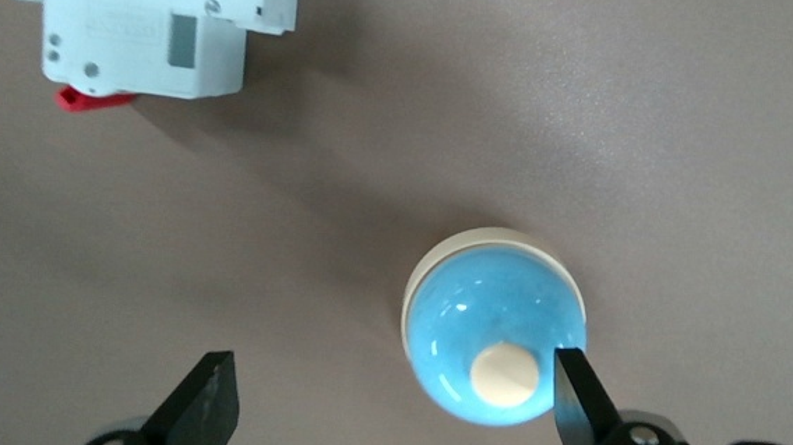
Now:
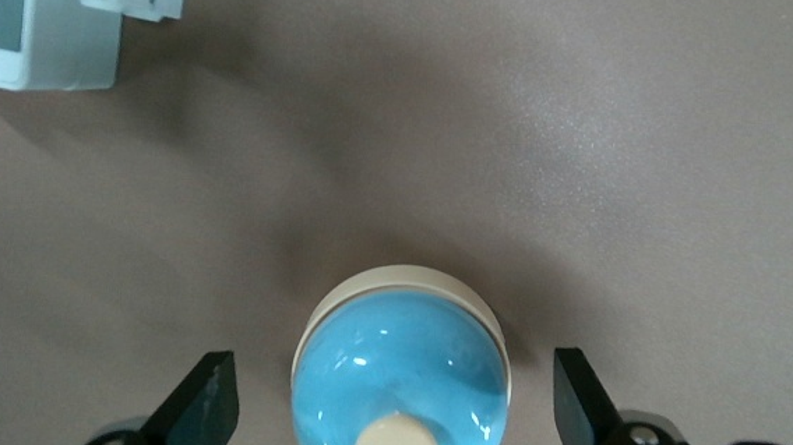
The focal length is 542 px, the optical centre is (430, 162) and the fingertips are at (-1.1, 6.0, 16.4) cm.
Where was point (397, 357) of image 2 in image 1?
[493, 300]
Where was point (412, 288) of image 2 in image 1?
[499, 244]
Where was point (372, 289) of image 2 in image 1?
[465, 248]
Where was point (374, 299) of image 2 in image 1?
[468, 256]
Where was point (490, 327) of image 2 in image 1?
[564, 271]
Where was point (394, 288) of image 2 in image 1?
[484, 245]
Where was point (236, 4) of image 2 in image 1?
[340, 15]
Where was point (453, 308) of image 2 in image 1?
[533, 259]
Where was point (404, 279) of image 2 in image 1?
[491, 238]
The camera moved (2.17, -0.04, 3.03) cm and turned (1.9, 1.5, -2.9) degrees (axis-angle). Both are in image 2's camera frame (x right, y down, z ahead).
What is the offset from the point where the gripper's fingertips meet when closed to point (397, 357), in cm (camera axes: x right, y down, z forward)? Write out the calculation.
In image 1: (493, 300)
Lens distortion: small
With the camera's turn undone = (493, 300) rotated by (-1.9, -1.5, 2.9) degrees = (472, 322)
Parallax in x = 472 − 397 = 75 px
Pixels from centre = 472 − 430 = 42 px
Depth = (focal length × move right − pixels from centre × move ahead) ÷ parallax = (542 × 2.17 − 42 × 3.03) ÷ 75 = (1176.14 − 127.26) ÷ 75 = 1048.88 ÷ 75 = 14.0 cm
Right of the camera = (x − centre x) × depth ÷ focal length = (397 − 430) × 14.0 ÷ 542 = -0.9 cm
Down from the camera = (y − centre y) × depth ÷ focal length = (357 − 162) × 14.0 ÷ 542 = 5.0 cm
Offset = (right, down, depth) − fingertips = (-0.9, 5.0, 14.0) − (-1.1, 6.0, 16.4) = (0.2, -1.0, -2.4) cm
Between the fingers? maybe
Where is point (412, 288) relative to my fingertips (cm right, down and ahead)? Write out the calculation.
In image 1: (499, 244)
Lens distortion: small
With the camera's turn undone = (499, 244) rotated by (-1.9, -1.5, 2.9) degrees = (480, 265)
Parallax in x = 480 − 412 = 68 px
Pixels from centre = 480 − 430 = 50 px
Depth = (focal length × move right − pixels from centre × move ahead) ÷ parallax = (542 × 2.17 − 50 × 3.03) ÷ 68 = (1176.14 − 151.5) ÷ 68 = 1024.64 ÷ 68 = 15.1 cm
Right of the camera = (x − centre x) × depth ÷ focal length = (412 − 430) × 15.1 ÷ 542 = -0.5 cm
Down from the camera = (y − centre y) × depth ÷ focal length = (288 − 162) × 15.1 ÷ 542 = 3.5 cm
Offset = (right, down, depth) − fingertips = (-0.5, 3.5, 15.1) − (-1.1, 6.0, 16.4) = (0.6, -2.5, -1.3) cm
Between the fingers? no
